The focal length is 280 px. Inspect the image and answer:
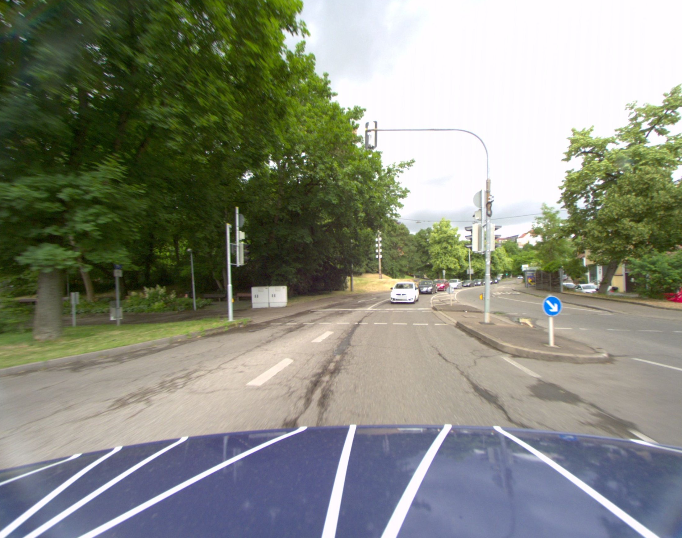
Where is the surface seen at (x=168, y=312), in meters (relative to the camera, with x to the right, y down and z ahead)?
(-10.68, 2.79, 17.88)

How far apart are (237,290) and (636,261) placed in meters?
35.2

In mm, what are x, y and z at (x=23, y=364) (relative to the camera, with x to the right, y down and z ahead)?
(-7435, 2267, 6827)

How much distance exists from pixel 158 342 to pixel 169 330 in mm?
2683

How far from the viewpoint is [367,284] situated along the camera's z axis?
42.6 m

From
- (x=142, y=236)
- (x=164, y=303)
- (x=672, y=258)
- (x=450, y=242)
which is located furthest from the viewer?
(x=450, y=242)

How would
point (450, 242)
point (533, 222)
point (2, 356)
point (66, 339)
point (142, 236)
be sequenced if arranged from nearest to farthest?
point (2, 356) < point (66, 339) < point (142, 236) < point (533, 222) < point (450, 242)

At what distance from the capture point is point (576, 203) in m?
21.4

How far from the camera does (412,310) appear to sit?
1495cm

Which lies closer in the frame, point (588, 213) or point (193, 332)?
point (193, 332)

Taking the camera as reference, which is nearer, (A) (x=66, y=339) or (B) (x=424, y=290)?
(A) (x=66, y=339)

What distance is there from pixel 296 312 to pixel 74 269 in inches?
375

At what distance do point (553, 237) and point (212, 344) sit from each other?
30185 mm

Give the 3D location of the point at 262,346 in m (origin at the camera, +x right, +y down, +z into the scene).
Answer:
(-2.12, 2.13, 7.62)

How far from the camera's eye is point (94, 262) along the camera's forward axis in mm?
8621

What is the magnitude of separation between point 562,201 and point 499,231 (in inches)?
609

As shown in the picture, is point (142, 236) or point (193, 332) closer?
point (193, 332)

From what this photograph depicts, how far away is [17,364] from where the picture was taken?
6991 millimetres

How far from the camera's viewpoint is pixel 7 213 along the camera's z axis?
328 inches

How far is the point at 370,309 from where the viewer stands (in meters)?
16.4

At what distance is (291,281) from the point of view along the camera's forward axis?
23.2 m

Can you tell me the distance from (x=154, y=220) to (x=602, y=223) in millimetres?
22377

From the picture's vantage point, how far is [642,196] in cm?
1464
